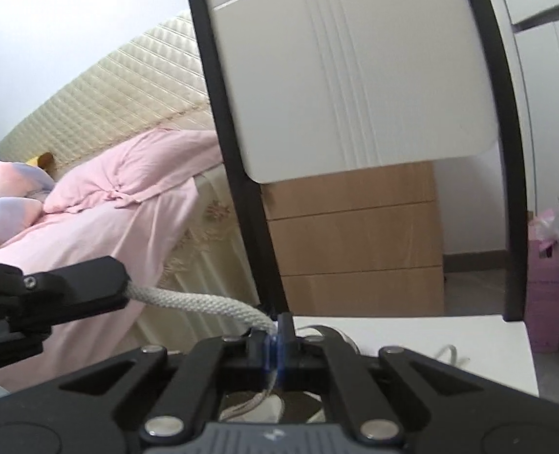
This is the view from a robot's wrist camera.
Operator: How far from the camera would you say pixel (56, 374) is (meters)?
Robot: 0.460 meters
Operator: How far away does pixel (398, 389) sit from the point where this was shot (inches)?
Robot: 2.8 inches
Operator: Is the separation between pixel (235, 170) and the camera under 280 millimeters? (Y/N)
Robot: N
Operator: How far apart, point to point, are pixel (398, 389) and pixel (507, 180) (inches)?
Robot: 12.6 inches
